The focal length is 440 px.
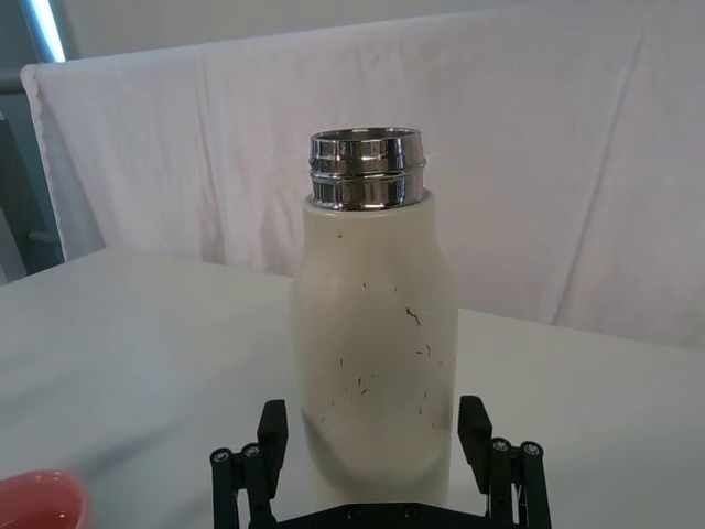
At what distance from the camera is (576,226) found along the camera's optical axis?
0.447m

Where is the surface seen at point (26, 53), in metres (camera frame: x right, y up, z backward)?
(-0.770, 0.510, -1.006)

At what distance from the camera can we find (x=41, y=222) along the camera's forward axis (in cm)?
101.8

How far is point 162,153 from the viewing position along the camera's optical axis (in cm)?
68.2

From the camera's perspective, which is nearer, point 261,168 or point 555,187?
point 555,187

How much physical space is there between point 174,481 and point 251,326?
0.682 ft

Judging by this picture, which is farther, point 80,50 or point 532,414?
point 80,50

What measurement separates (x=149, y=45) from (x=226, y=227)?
20.33 inches

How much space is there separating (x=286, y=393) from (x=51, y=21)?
1.131 metres

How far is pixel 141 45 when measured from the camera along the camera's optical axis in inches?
35.90

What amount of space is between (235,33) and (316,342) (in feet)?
2.649

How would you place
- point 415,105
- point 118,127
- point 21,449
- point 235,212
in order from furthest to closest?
point 118,127 → point 235,212 → point 415,105 → point 21,449

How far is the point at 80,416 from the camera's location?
0.358 metres

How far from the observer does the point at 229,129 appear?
0.606 m

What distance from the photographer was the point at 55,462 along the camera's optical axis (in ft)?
1.023

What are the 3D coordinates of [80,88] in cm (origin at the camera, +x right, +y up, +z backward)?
(-45.7, 30.3, -71.3)

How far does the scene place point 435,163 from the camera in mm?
492

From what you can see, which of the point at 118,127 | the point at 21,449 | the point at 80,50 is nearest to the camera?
the point at 21,449

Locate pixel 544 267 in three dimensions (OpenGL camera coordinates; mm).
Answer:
(208, 5, -477)

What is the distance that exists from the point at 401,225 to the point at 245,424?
266 mm

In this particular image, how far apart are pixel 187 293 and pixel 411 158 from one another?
504mm

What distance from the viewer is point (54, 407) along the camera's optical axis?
14.57 inches

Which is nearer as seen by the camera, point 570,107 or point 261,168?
point 570,107
